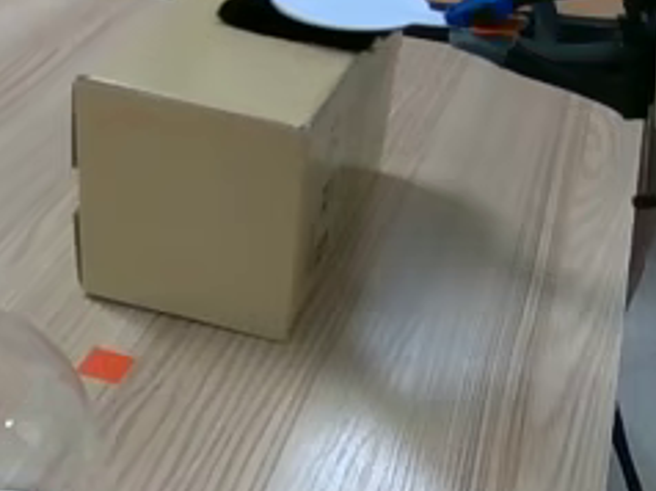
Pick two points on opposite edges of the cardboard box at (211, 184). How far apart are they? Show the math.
Real span ≈ 12.4 cm
Edges: (181, 316), (247, 35)
Span in pixels = √((247 − 181)² + (316 − 35)²) = 289 px
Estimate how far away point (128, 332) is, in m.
0.472
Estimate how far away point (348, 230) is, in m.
0.553
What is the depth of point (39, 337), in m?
0.328
